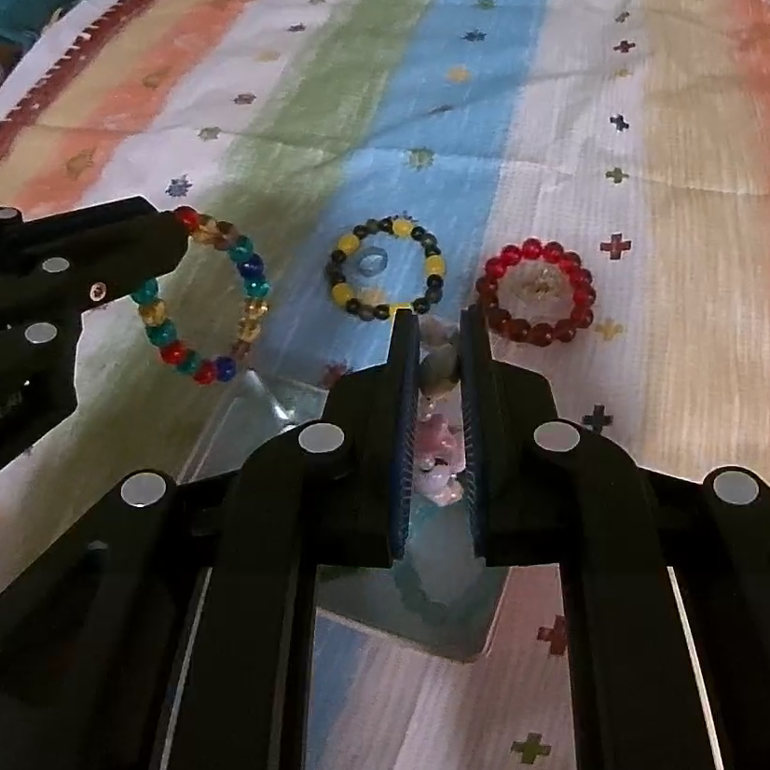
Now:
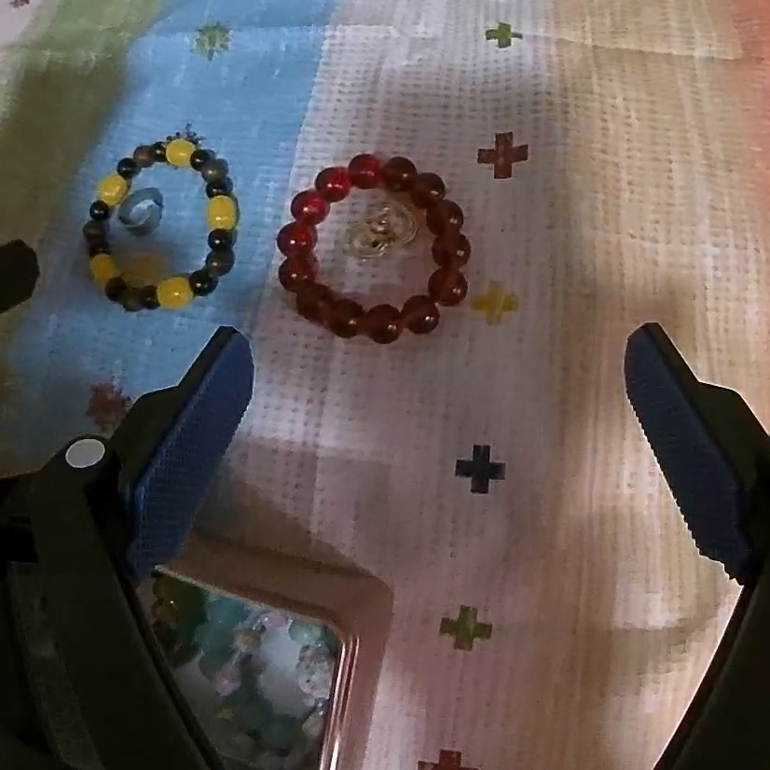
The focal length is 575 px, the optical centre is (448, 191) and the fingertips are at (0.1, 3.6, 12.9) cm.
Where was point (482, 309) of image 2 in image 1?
[600, 332]
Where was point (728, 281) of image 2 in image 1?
[751, 329]
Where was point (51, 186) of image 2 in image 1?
[292, 237]
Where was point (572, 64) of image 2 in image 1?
[659, 196]
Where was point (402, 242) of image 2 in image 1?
[553, 292]
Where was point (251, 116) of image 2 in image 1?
[450, 210]
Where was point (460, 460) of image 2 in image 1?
[585, 415]
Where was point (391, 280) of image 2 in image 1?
[545, 312]
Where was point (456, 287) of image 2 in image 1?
[587, 317]
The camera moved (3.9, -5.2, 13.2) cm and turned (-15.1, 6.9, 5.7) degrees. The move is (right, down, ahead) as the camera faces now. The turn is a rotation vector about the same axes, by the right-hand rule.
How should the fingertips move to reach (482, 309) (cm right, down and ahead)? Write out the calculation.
Same point in image 1: (600, 332)
Lens distortion: small
Without the rotation = (600, 332) rotated by (15.1, -6.9, -5.7) degrees = (530, 165)
Parallax in y = 165 - 309 = -144 px
Pixels from centre = 165 - 191 = -26 px
Depth = (focal length * move down - pixels from centre * move ahead) / parallax = (575 * (-5.2) - (-26) * 13.2) / (-144) = (-2990 - (-343.2)) / (-144) = -2646.8 / (-144) = 18.4 cm
Right of the camera = (x - centre x) * depth / focal length = (482 - 448) * 18.4 / 575 = 1.1 cm
Down from the camera = (y - centre y) * depth / focal length = (309 - 191) * 18.4 / 575 = 3.8 cm
From the fingertips = (right, down, depth) - fingertips = (1.1, 3.8, 18.4) - (0.1, 3.6, 12.9) = (1.0, 0.2, 5.5) cm
Would closing now pinch that exact spot? no
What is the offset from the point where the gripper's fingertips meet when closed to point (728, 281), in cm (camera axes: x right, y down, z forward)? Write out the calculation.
Same point in image 1: (751, 329)
Lens distortion: too large to triangulate
Estimated depth ~ 19.3 cm
Right of the camera ~ 10.4 cm
Down from the camera ~ 3.3 cm
From the fingertips = (right, down, depth) - fingertips = (10.4, 3.3, 19.3) - (0.1, 3.6, 12.9) = (10.3, -0.3, 6.4) cm
Would closing now pinch that exact spot? no
